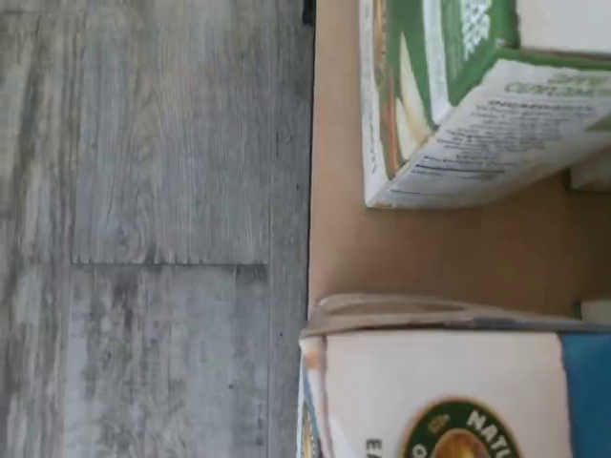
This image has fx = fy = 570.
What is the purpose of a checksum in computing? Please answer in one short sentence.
A checksum helps to detect errors in stored or transmitted data.
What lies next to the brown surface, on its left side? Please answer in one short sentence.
A wood-patterned floor lies to the left of the brown surface.
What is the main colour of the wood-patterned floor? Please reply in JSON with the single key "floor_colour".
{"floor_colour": "grey"}
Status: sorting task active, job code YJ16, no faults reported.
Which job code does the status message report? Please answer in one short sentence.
The reported job code is YJ16.
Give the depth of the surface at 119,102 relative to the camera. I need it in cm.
40.0
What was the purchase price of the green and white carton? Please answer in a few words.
The photo cannot show that.
